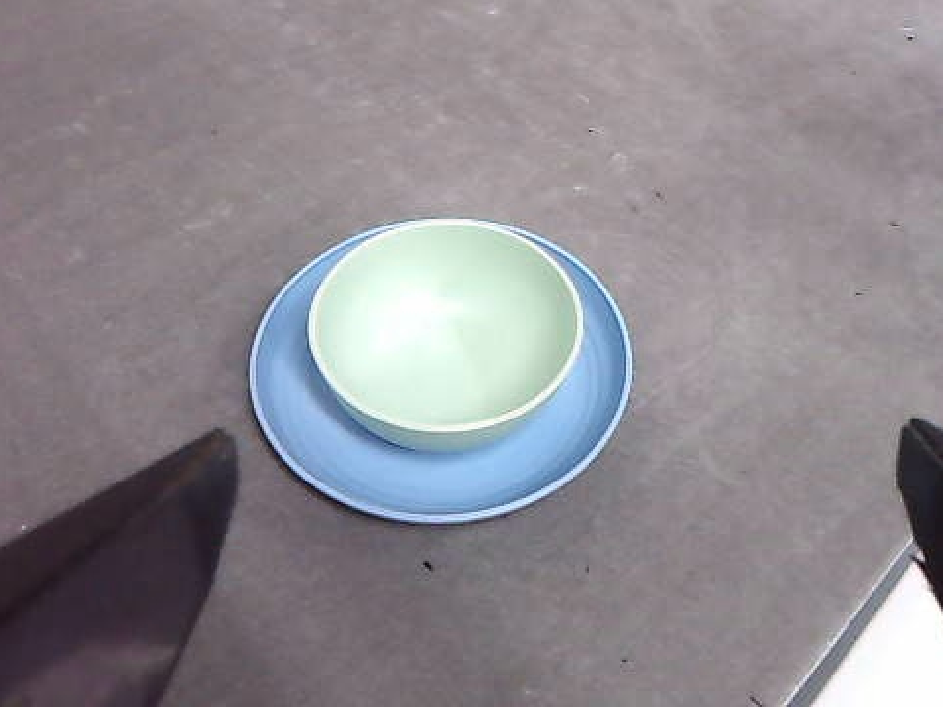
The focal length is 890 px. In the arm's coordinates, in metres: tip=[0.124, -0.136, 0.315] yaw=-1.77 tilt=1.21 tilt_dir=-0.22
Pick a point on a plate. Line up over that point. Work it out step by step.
Plate: pixel (589, 404)
Spot straight below the gripper: below the picture
Gap right in the picture ≈ 0.025 m
Gap up in the picture ≈ 0.229 m
Picture right, in the arm's axes = (cos(yaw), sin(yaw)) = (cos(-1.77), sin(-1.77)) = (-0.198, -0.980)
Picture up, in the arm's axes = (-sin(yaw), cos(yaw)) = (0.980, -0.198)
Move = gap right × picture right + gap up × picture up = 0.025 × (-0.198, -0.980) + 0.229 × (0.980, -0.198) = (0.219, -0.070) m
Target = tip + move = (0.124, -0.136) + (0.219, -0.070) = (0.343, -0.206) m
Length of the move = √(0.219² + (-0.070)²) = 0.230 m
Already lined up (within 0.02 m)? 0.230 ≥ 0.02, so no
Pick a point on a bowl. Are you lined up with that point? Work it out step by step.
Bowl: pixel (441, 329)
Spot straight below the gripper: below the picture
Gap right in the picture ≈ -0.060 m
Gap up in the picture ≈ 0.278 m
Picture right, in the arm's axes = (cos(yaw), sin(yaw)) = (cos(-1.77), sin(-1.77)) = (-0.198, -0.980)
Picture up, in the arm's axes = (-sin(yaw), cos(yaw)) = (0.980, -0.198)
Move = gap right × picture right + gap up × picture up = -0.060 × (-0.198, -0.980) + 0.278 × (0.980, -0.198) = (0.284, 0.004) m
Target = tip + move = (0.124, -0.136) + (0.284, 0.004) = (0.408, -0.132) m
Length of the move = √(0.284² + 0.004²) = 0.284 m
Lined up (within 0.02 m)? 0.284 ≥ 0.02, so no
